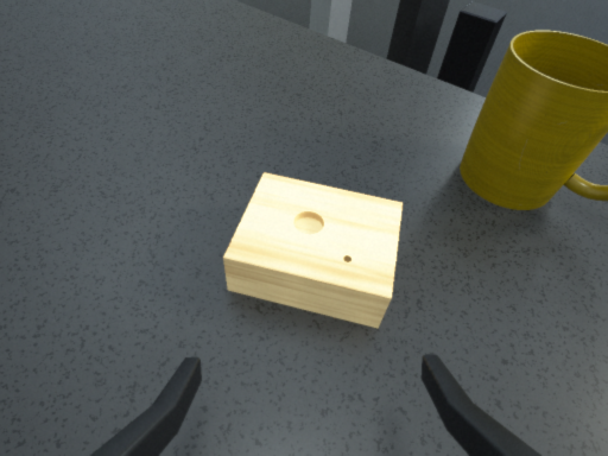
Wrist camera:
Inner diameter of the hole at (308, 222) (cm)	1.6 cm
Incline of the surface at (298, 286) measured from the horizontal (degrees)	90°
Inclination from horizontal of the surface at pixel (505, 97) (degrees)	89°
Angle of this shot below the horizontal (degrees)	49°
